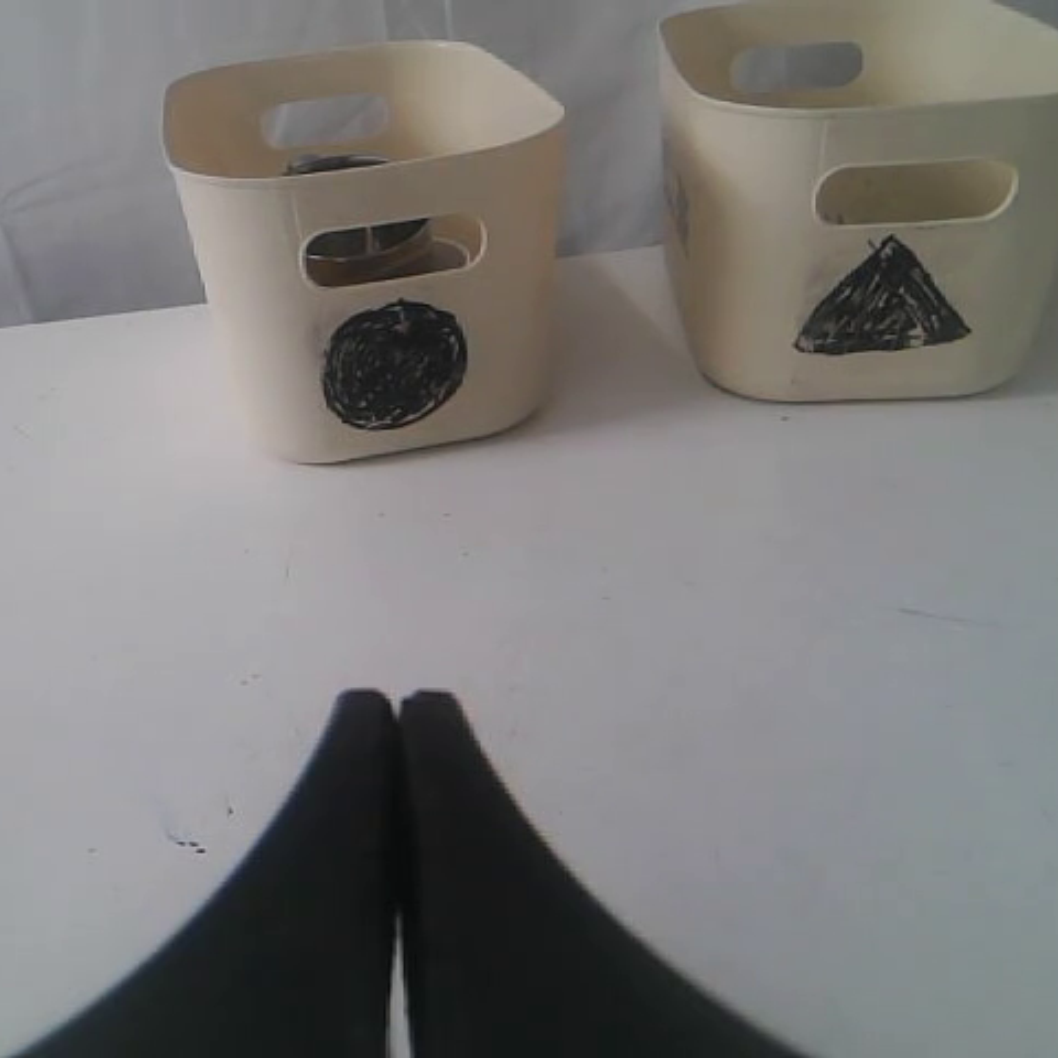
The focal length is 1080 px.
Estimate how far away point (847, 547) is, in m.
0.44
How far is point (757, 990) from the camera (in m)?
0.28
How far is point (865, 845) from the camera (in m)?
0.31
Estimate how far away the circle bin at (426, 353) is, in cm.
47.6
